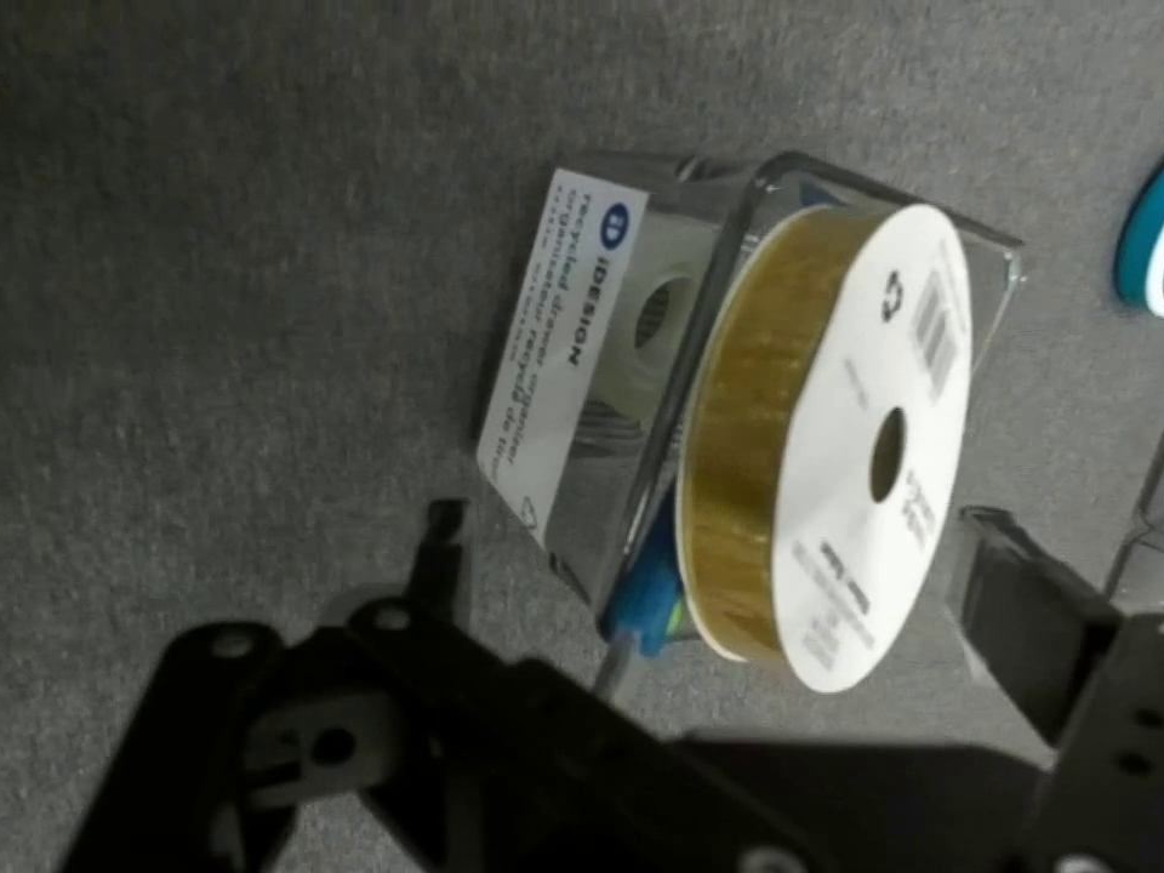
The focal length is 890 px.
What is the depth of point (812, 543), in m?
0.158
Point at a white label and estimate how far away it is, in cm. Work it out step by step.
Position in the image: (591, 216)
Edges: (505, 500), (603, 181)
Span in pixels = √((603 - 505)² + (500 - 181)²) = 334 px
Real span ≈ 7.6 cm
Depth = focal length · real span / span in pixels = 890 · 7.6 / 334 = 20.3 cm
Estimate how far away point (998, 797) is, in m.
0.088
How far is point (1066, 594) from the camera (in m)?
0.127
